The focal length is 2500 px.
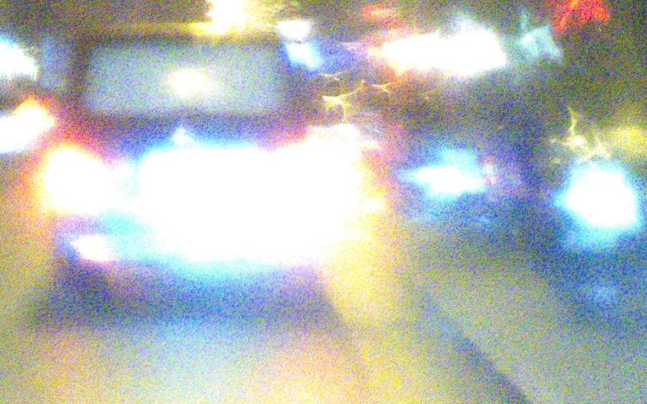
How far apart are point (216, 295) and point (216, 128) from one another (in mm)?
1112

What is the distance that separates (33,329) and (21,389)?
312 cm

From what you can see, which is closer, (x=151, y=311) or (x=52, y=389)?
(x=52, y=389)

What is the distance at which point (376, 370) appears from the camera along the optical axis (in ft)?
45.2

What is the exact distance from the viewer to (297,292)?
16745mm

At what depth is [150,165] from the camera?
54.9 feet

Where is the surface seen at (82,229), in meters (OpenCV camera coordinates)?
(-1.61, 0.18, 16.73)

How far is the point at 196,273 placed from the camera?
16.8m

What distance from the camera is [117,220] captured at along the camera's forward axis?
1679cm

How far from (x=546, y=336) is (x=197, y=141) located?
2852 mm

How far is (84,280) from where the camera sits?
1673 cm

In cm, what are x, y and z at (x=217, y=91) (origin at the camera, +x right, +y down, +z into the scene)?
(-71, -74, 1688)

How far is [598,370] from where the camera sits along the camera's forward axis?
1354cm

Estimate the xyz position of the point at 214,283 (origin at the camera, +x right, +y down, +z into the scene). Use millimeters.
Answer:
(-734, 541, 16810)

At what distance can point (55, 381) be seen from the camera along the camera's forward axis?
522 inches

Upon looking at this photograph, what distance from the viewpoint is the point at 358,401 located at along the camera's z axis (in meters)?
12.4

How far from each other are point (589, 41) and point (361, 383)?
54067 millimetres

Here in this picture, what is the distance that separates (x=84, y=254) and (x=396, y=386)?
167 inches

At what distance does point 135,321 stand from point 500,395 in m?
4.73

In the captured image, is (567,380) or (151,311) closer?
(567,380)
